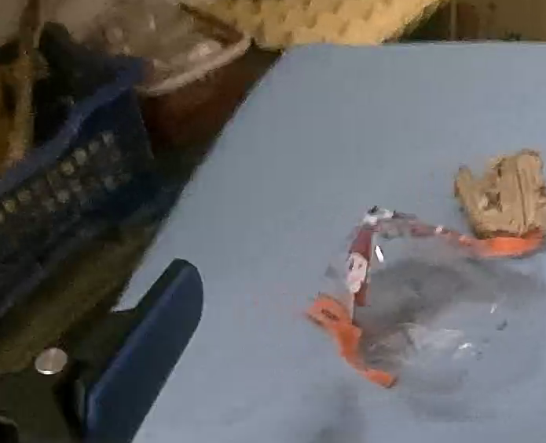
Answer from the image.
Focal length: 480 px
1. how far away is the point at [486, 17] from the camera in this shot
Report lengths in meters. Tell me briefly.
Looks like 0.634 meters.
2. For this image, determine the depth of the point at [451, 143]. Report lengths in meters. Answer in a sentence.
I'd estimate 0.279 meters.
3. Is the point at [205, 430] at less than 0.3 meters from the camera? Write 1 for yes and 0 for no.
1
4. Estimate the camera's range to the point at [226, 372]. Report lengths in meters. Answer in a sentence.
Its depth is about 0.214 meters.
